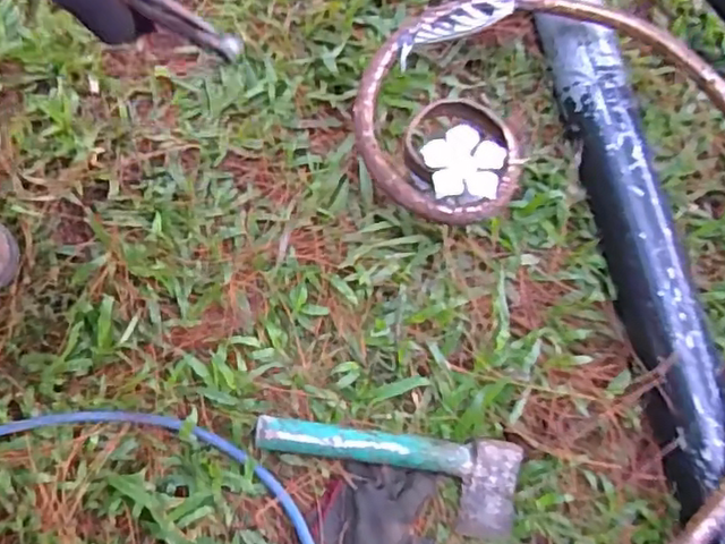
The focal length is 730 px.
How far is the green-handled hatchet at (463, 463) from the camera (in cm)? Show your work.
Opposite edges: (255, 440), (516, 481)
Actual span ~ 25.5 cm
Span in pixels = sqrt((516 - 255)**2 + (481 - 440)**2) = 264 px
Distance from the camera = focal length * actual span / span in pixels = 730 * 25.5 / 264 = 70.5 cm
